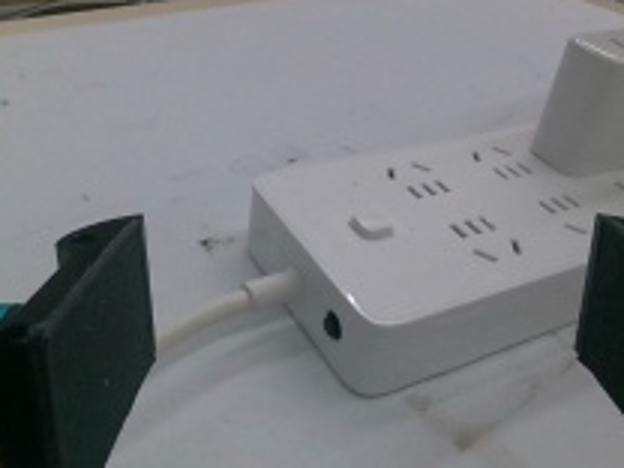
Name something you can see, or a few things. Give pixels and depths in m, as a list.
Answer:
- charger (613, 97): 0.239 m

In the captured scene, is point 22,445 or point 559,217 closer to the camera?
point 22,445

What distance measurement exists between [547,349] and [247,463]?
0.110 meters

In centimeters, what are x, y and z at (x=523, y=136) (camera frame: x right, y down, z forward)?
(9.2, -4.2, 28.4)

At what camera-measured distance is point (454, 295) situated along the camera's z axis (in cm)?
19.2

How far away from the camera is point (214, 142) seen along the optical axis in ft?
1.032

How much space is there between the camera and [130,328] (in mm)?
99

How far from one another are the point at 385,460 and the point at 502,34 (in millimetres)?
404

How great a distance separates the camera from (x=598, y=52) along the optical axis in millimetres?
236

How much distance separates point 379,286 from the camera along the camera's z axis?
0.192m

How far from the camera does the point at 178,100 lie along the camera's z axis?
34.8cm

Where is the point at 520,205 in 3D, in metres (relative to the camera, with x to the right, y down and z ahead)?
(0.076, -0.010, 0.237)

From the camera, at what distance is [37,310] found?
0.075 meters

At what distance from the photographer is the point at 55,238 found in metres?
0.242

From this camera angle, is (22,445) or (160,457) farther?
(160,457)

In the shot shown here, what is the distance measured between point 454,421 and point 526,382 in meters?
0.032

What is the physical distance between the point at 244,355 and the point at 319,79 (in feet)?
0.749

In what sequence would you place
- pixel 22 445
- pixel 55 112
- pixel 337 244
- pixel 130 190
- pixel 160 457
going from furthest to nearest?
pixel 55 112 → pixel 130 190 → pixel 337 244 → pixel 160 457 → pixel 22 445
